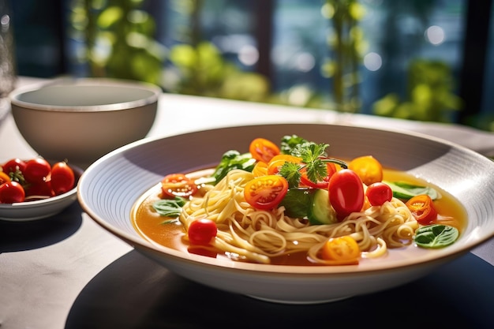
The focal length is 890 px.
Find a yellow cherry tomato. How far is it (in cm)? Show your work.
Position in the image: (341, 249)
Edges: (322, 249), (359, 249)
Apparent size = 359 − 322 = 37 px
True size ≈ 2.2 cm
Depth = focal length × true size ÷ apparent size = 890 × 2.2 ÷ 37 = 52.9 cm
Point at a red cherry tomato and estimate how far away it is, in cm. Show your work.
Position in the image: (346, 192)
Edges: (344, 169), (347, 214)
Apparent size = √((347 − 344)² + (214 − 169)²) = 45 px
True size ≈ 2.9 cm
Depth = focal length × true size ÷ apparent size = 890 × 2.9 ÷ 45 = 57.4 cm
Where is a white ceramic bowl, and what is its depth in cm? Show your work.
Position in the image: (84, 116)
Edges: (16, 122), (156, 108)
Apparent size = √((156 − 16)² + (122 − 108)²) = 141 px
True size ≈ 11.6 cm
Depth = focal length × true size ÷ apparent size = 890 × 11.6 ÷ 141 = 73.2 cm
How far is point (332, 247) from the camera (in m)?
0.540
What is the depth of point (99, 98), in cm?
83.8
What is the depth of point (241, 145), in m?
0.750
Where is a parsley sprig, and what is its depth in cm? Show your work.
Position in the image: (309, 162)
Edges: (279, 173), (343, 161)
Apparent size = √((343 − 279)² + (173 − 161)²) = 65 px
True size ≈ 4.3 cm
Depth = focal length × true size ÷ apparent size = 890 × 4.3 ÷ 65 = 58.9 cm
